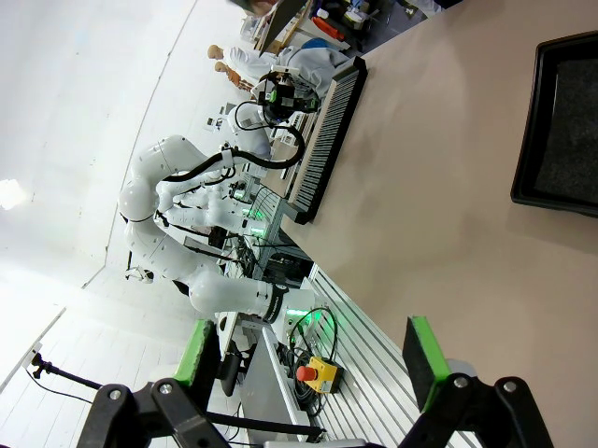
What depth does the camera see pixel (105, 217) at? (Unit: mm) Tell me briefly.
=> Pixel (105, 217) appears at a camera distance of 4664 millimeters.
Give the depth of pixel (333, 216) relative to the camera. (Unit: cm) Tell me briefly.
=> Measured from the camera, pixel (333, 216) is 77.1 centimeters away.
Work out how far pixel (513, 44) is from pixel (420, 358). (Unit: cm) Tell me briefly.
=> Going straight from pixel (513, 44) to pixel (420, 358) covers 44.7 centimeters.
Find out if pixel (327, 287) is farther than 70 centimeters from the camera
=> Yes.
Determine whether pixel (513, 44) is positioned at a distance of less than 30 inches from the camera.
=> Yes.
